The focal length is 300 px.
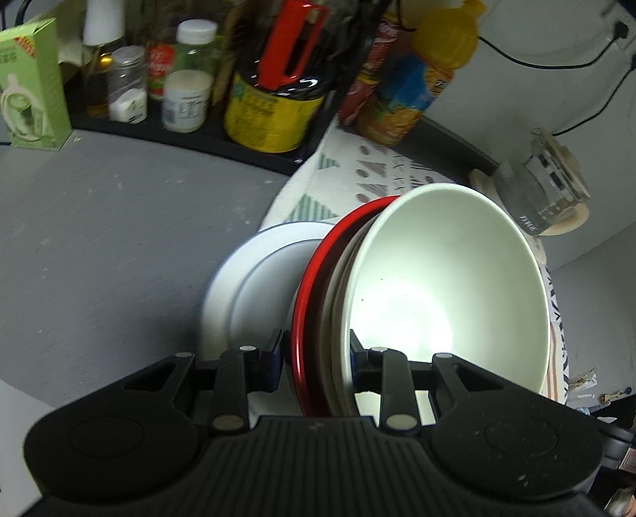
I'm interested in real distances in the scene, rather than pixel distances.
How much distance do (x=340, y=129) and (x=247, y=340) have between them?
333mm

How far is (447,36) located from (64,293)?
0.495 meters

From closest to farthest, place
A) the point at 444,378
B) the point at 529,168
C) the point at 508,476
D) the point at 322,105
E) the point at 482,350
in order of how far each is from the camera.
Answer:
the point at 508,476
the point at 444,378
the point at 482,350
the point at 322,105
the point at 529,168

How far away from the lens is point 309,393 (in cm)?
10.9

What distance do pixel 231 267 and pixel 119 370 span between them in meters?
0.129

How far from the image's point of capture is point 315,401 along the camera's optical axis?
0.108 meters

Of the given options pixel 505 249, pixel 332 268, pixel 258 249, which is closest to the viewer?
pixel 332 268

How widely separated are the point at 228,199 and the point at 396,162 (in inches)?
10.45

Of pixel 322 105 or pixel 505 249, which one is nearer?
pixel 505 249

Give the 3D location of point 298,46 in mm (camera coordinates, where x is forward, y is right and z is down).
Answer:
(209, -15, -196)

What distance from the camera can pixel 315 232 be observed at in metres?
0.267

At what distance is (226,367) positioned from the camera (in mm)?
88

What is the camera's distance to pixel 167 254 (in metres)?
0.245

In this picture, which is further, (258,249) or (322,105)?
(322,105)

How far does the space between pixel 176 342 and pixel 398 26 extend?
429 mm

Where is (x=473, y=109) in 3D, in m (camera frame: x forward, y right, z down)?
(0.423, 0.285, -0.283)

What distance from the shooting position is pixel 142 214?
249mm

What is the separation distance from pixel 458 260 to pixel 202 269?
0.686ft

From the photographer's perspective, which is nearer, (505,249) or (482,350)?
(505,249)

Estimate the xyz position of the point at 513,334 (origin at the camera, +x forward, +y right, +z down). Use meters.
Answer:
(0.157, 0.129, 0.044)

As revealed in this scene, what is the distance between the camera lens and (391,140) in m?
0.414

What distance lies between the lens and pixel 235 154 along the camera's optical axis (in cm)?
30.4

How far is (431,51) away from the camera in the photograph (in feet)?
0.907
